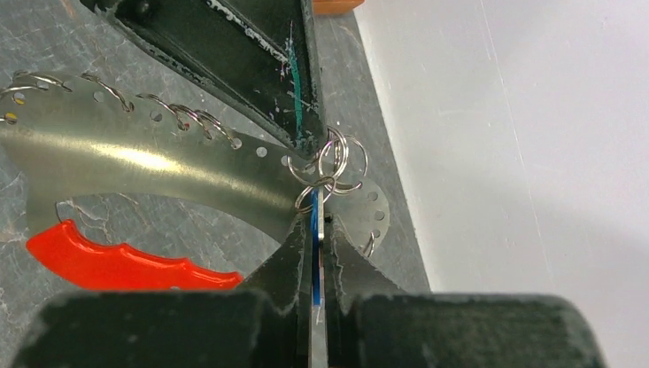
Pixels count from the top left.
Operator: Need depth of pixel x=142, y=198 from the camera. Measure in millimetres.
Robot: about 426 millimetres
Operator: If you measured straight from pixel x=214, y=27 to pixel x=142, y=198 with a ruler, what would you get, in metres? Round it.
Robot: about 0.36 metres
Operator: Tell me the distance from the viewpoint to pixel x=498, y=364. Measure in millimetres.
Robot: about 31 millimetres
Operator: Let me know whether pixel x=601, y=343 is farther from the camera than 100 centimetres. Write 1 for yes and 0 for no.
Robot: 0
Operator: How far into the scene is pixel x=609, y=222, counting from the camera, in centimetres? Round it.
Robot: about 62 centimetres
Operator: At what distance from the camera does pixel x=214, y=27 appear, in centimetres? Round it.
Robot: about 12 centimetres
